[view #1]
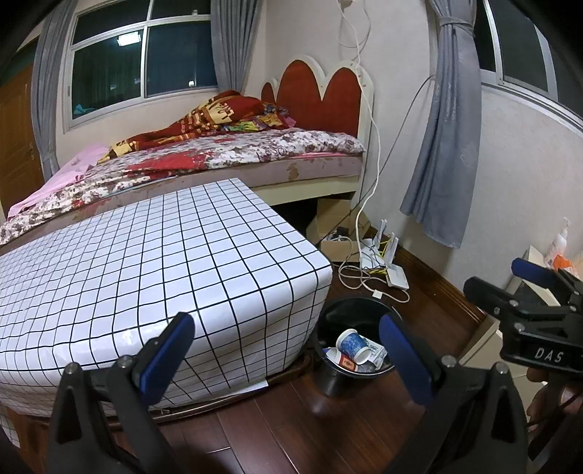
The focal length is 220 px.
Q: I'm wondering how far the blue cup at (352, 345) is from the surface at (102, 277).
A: 585 mm.
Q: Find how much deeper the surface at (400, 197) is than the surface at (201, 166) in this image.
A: 270 mm.
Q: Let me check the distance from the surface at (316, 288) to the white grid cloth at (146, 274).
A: 292 mm.
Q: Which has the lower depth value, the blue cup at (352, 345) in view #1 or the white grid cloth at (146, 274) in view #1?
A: The white grid cloth.
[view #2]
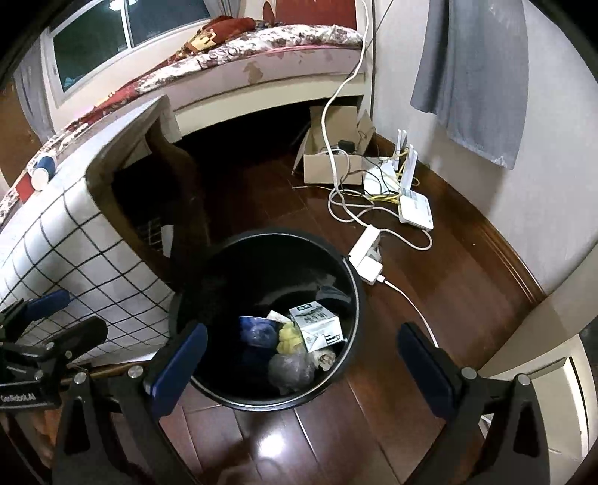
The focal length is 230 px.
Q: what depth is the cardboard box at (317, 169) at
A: 716 mm.
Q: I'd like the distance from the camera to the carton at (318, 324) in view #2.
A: 293 mm.
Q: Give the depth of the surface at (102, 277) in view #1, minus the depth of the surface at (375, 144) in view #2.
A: -557 mm.
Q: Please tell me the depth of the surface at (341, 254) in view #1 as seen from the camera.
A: 1029 mm.
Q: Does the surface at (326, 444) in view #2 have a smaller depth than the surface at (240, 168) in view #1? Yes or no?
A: Yes.
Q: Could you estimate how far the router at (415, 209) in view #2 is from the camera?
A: 611 mm.
